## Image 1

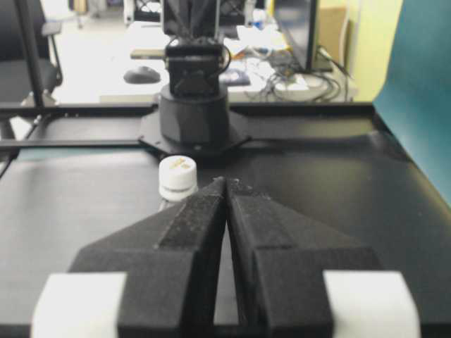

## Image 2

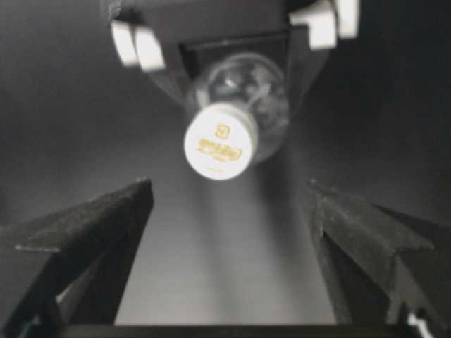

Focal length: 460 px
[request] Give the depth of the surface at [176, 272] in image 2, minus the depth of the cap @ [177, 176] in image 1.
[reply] 8 centimetres
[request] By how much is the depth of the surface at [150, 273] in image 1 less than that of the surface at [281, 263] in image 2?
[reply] 35 centimetres
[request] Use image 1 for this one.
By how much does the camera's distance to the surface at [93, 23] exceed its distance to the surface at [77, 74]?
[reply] 154 centimetres
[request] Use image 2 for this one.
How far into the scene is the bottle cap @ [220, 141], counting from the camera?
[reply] 21 centimetres
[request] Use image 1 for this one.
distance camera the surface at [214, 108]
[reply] 81 centimetres
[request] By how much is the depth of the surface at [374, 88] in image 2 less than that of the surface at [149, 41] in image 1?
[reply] 122 centimetres
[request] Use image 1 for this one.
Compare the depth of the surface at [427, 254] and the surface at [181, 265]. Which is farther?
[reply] the surface at [427, 254]
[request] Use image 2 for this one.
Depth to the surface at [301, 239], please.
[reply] 42 centimetres
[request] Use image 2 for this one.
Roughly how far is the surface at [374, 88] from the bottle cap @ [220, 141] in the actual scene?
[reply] 22 centimetres
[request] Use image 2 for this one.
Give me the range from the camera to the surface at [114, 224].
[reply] 12 centimetres
